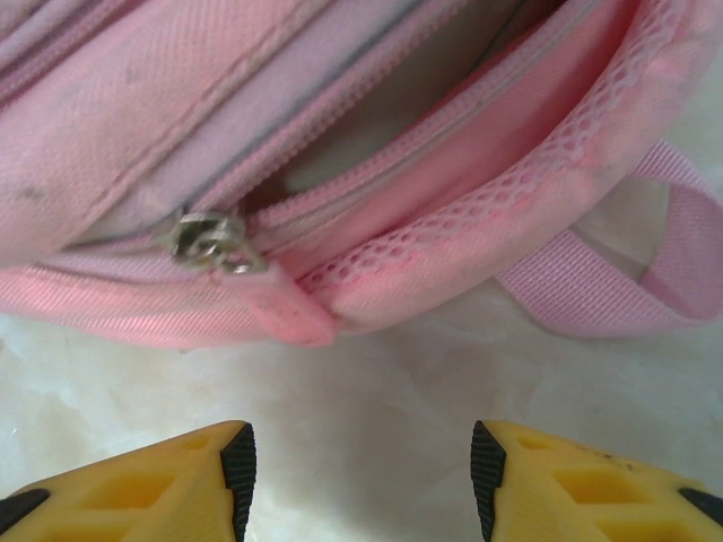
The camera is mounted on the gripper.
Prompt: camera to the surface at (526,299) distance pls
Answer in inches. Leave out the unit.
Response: 5.1

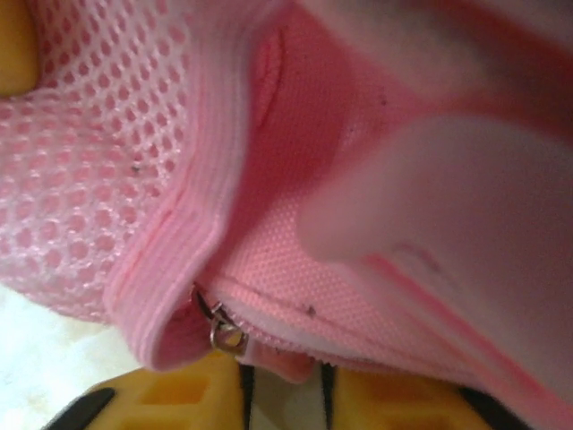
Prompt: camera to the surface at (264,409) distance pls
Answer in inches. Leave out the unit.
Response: 3.7

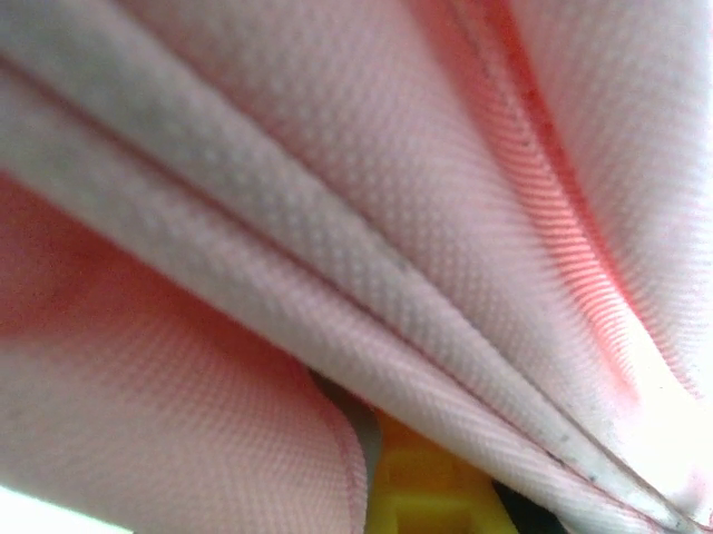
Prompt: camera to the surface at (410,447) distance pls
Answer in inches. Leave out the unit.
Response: 2.8

